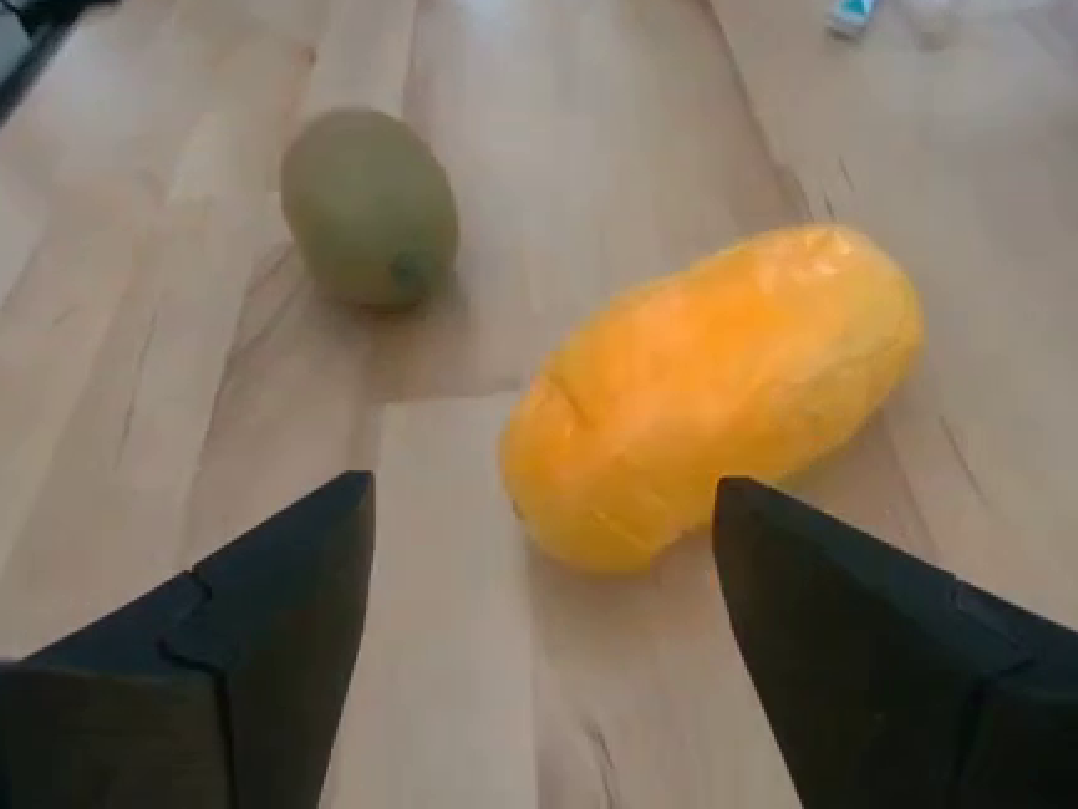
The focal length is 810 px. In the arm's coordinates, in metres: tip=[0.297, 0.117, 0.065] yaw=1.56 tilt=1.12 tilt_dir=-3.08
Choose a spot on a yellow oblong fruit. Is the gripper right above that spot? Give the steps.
Yellow oblong fruit: at (735, 362)
Spot straight below the gripper: (593, 714)
Offset right in the image ≈ 0.035 m
Offset up in the image ≈ 0.050 m
Image right, in the arm's axes = (cos(yaw), sin(yaw)) = (cos(1.56), sin(1.56)) = (0.011, 1.000)
Image up, in the arm's axes = (-sin(yaw), cos(yaw)) = (-1.000, 0.011)
Move = offset right · image right + offset up · image up = 0.035 · (0.011, 1.000) + 0.050 · (-1.000, 0.011) = (-0.050, 0.036) m
Target = tip + move = (0.297, 0.117) + (-0.050, 0.036) = (0.247, 0.153) m
Distance to move = √((-0.050)² + 0.036²) = 0.062 m
Lined up (within 0.02 m)? 0.062 ≥ 0.02, so no
